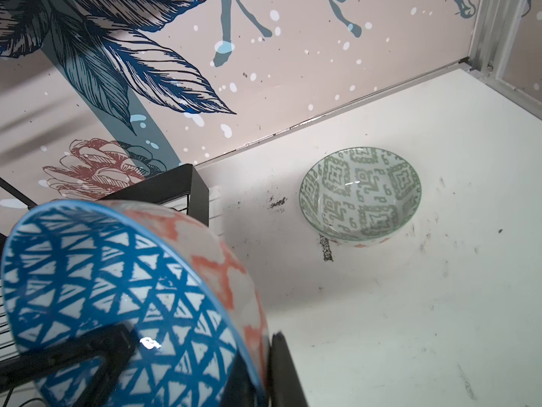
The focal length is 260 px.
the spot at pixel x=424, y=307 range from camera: 23.9 cm
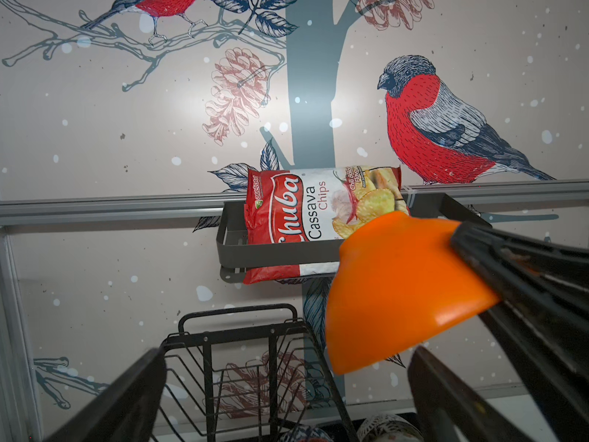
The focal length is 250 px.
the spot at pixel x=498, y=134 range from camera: 52.8 cm
